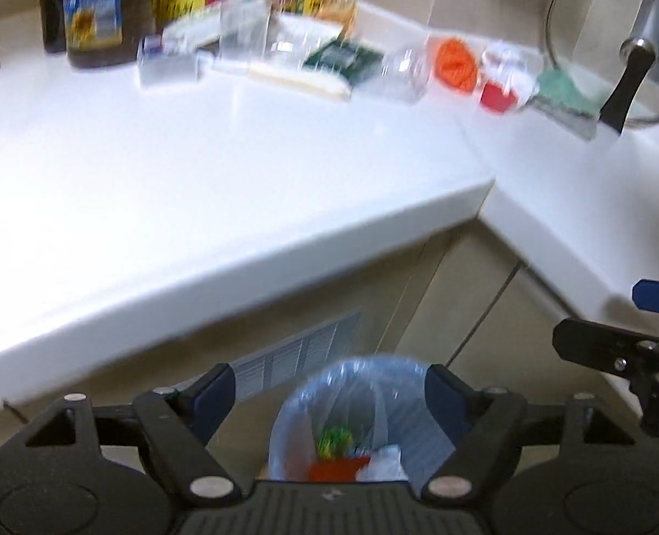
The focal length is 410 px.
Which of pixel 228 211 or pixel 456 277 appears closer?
pixel 228 211

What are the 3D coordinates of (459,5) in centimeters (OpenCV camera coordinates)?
(16.4, -33.4, 41.9)

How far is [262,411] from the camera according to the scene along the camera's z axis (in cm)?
40.1

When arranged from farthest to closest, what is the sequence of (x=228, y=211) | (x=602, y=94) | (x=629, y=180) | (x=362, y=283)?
(x=602, y=94)
(x=629, y=180)
(x=362, y=283)
(x=228, y=211)

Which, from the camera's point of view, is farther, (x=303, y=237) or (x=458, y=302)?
(x=458, y=302)

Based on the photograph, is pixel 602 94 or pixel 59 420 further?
pixel 602 94

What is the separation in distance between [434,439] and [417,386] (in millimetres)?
80

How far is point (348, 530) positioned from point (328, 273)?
7.95 inches

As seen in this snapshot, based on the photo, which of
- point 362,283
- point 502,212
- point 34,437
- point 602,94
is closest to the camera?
point 34,437

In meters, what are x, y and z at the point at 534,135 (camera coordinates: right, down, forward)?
(0.228, -0.148, 0.396)

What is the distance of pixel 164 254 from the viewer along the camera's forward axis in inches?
7.56

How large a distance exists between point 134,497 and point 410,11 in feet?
1.777

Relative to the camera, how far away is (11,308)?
0.160 m

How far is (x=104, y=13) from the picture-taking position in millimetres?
300

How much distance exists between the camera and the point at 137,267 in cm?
18.4

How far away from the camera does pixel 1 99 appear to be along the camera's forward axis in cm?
29.8

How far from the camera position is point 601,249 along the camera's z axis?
0.264 meters

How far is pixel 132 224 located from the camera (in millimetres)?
202

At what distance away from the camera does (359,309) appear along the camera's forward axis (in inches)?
14.31

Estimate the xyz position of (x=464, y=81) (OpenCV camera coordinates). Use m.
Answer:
(0.159, -0.220, 0.428)

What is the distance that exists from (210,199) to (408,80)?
248 mm

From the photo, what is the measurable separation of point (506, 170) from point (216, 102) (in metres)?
0.251

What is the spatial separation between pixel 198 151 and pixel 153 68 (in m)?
0.129
